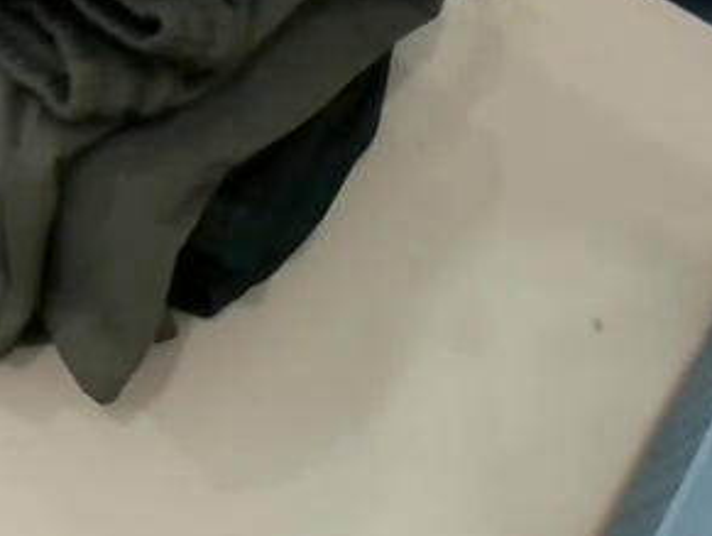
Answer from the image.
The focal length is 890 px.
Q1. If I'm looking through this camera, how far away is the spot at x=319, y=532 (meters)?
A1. I'd estimate 0.444 m.

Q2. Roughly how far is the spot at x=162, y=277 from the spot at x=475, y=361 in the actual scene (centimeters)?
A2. 18.1 cm or so.

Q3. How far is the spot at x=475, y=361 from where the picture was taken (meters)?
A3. Roughly 0.482 m from the viewpoint.

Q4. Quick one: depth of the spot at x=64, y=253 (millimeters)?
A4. Its depth is about 405 mm.

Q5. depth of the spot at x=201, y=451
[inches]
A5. The depth is 18.0 in.

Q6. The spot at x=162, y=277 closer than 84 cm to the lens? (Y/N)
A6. Y

